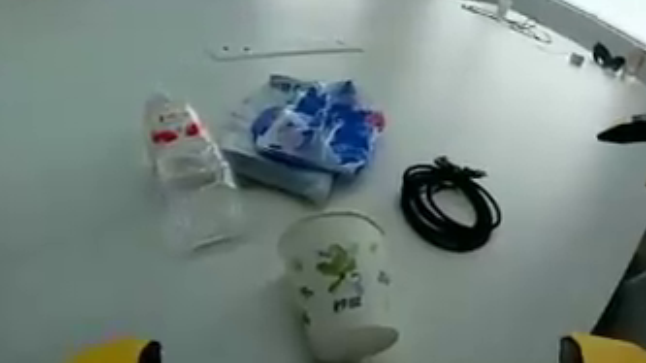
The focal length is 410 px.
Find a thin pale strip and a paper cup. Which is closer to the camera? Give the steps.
Thin pale strip: pixel (286, 49), depth ≈ 65.0 cm
Paper cup: pixel (340, 286), depth ≈ 22.8 cm
Compare the depths: 22.8 < 65.0
Closer to the camera: paper cup
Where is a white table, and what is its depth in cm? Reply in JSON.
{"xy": [39, 92], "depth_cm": 38.3}
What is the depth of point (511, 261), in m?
0.363
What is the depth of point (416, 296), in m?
0.304
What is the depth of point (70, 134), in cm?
34.3
